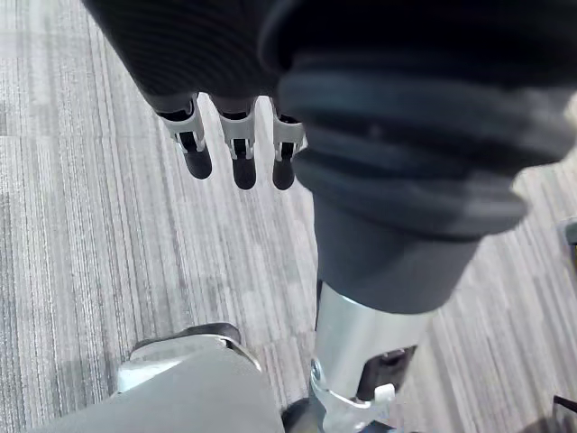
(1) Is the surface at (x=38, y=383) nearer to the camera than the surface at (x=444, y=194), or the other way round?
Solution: The surface at (x=444, y=194).
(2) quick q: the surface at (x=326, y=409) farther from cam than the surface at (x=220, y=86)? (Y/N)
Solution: Y.
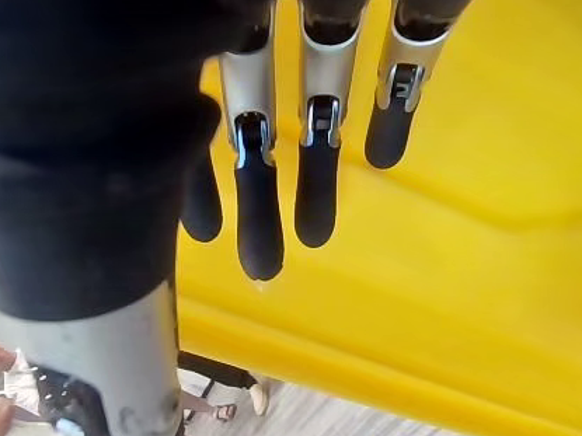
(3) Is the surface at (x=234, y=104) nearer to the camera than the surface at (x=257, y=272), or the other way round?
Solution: The surface at (x=234, y=104).
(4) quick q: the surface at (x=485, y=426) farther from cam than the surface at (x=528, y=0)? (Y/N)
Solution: Y.
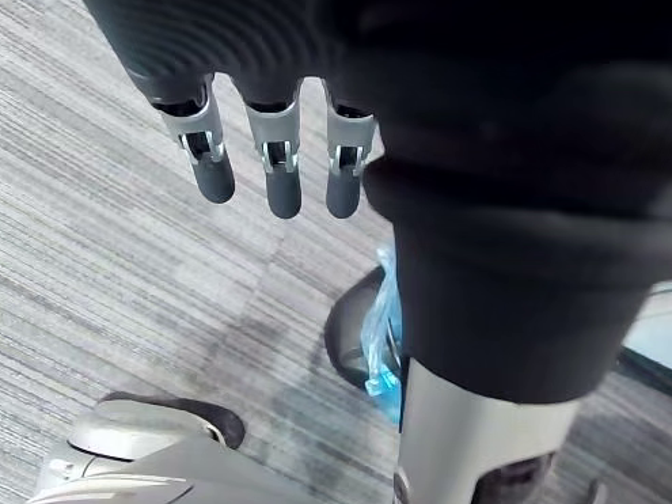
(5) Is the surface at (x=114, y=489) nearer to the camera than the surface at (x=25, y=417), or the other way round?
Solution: The surface at (x=114, y=489).
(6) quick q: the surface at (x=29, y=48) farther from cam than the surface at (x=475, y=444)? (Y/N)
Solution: Y.
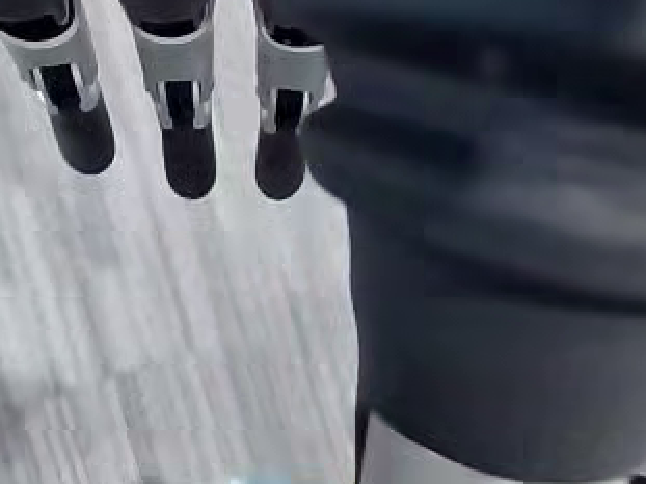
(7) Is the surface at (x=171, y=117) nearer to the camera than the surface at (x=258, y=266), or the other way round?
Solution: The surface at (x=171, y=117).
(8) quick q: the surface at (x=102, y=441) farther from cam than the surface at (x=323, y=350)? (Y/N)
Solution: N.
